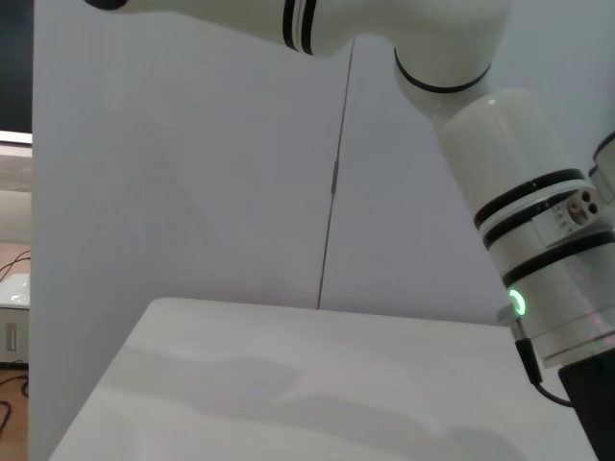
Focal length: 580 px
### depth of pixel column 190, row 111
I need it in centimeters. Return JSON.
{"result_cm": 71.2}

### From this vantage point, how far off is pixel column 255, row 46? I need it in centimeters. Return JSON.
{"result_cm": 70.0}

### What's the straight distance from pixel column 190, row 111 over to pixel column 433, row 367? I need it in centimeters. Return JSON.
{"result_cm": 41.5}

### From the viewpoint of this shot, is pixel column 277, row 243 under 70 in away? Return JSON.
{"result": true}

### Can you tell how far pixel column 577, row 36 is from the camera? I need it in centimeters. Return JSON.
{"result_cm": 73.6}

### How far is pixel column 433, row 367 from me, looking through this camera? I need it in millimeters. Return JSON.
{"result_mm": 645}

